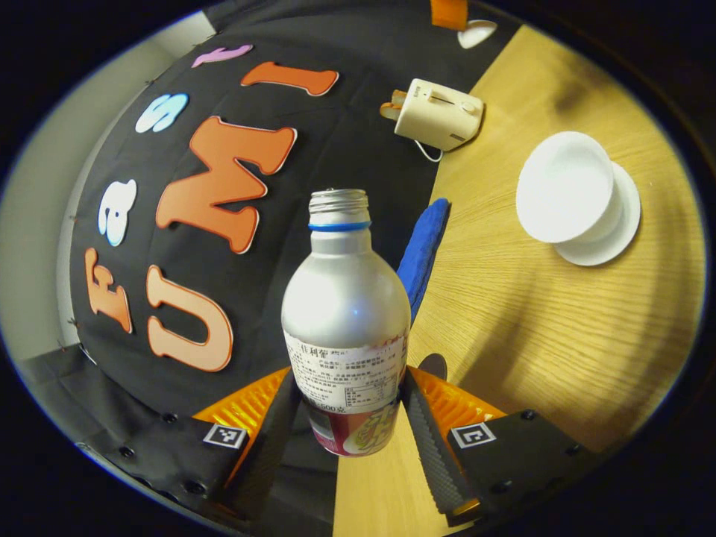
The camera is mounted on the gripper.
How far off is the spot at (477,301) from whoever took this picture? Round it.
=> ~23 cm
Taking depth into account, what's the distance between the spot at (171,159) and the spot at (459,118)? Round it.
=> ~65 cm
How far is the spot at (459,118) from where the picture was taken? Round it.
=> ~29 cm
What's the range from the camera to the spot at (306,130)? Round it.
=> ~47 cm
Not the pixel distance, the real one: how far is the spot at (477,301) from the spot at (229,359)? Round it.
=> ~55 cm
